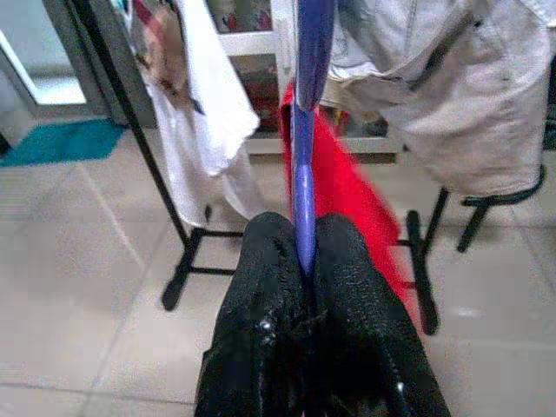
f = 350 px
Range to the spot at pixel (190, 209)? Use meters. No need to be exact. It's 0.72 meters away.
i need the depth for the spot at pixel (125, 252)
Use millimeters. Estimated at 1034 millimeters.
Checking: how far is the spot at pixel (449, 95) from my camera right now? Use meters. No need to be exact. It's 0.49 meters away.
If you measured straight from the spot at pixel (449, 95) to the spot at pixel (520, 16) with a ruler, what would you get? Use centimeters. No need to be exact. 11 centimeters or so.
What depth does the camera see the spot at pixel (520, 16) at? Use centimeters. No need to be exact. The camera is 40 centimeters from the spot at pixel (520, 16).
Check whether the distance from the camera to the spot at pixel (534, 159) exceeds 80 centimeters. No.
